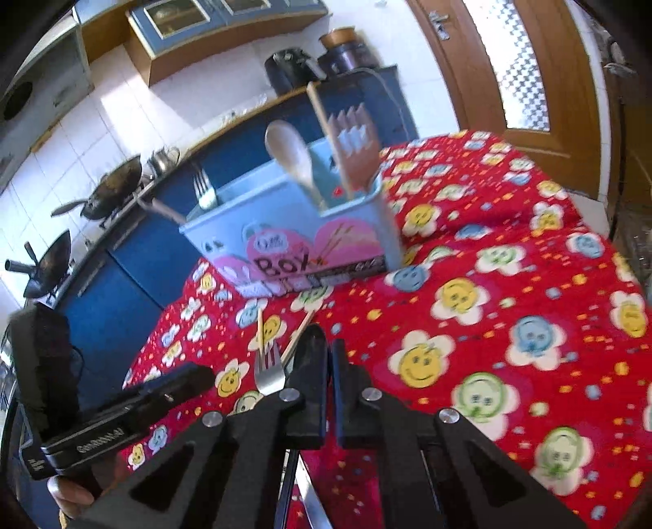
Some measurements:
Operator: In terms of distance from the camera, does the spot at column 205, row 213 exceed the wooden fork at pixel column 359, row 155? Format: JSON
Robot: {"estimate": true}
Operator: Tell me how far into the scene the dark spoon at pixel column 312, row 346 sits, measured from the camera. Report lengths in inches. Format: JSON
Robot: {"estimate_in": 4.4}
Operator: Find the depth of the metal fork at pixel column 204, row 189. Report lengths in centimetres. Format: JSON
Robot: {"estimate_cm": 24.8}
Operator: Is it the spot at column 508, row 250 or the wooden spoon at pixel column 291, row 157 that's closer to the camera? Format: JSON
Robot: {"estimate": "spot at column 508, row 250"}
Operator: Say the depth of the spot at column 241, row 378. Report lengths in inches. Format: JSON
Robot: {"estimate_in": 7.6}
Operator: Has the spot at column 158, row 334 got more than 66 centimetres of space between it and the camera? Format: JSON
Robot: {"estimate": false}
